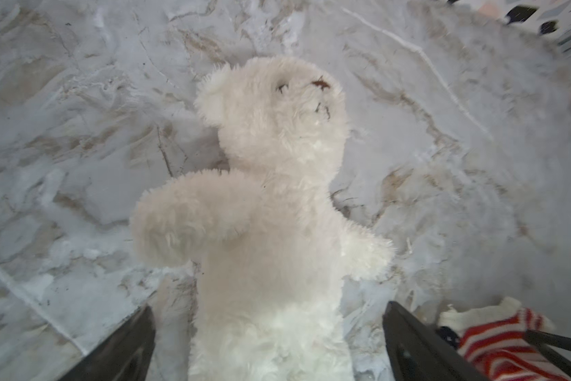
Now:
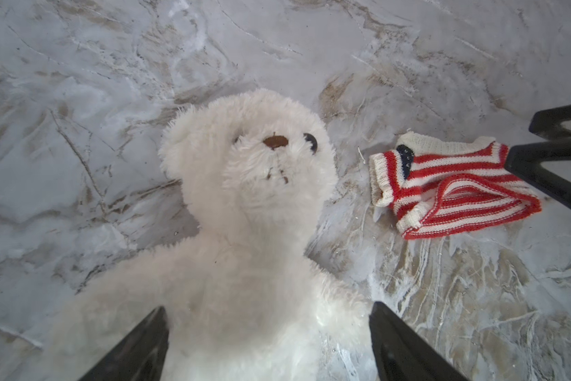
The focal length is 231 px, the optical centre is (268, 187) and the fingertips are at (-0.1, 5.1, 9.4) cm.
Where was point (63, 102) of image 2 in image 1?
[170, 122]
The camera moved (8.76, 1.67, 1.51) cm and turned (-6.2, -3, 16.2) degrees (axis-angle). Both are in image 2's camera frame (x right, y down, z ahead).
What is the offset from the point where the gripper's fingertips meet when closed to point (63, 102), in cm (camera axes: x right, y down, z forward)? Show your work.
Same point in image 1: (170, 122)
Lens distortion: small
Corrected for the turn = (170, 122) rotated by (6.2, 3, -16.2) degrees = (163, 125)
Parallax in x = 163 - 63 = 100 px
Pixels from centre = 163 - 268 = -105 px
Depth = (focal length · move right - pixels from centre · move ahead) / parallax = (231 · 8.76 - (-105) · 1.51) / 100 = (2023.56 - (-158.55)) / 100 = 2182.11 / 100 = 21.8 cm
Right of the camera ≈ -19.3 cm
Down from the camera ≈ -7.6 cm
From the fingertips = (right, down, depth) - fingertips = (-19.3, -7.6, 21.8) - (-0.1, 5.1, 9.4) = (-19.2, -12.7, 12.4) cm
Between the fingers? no
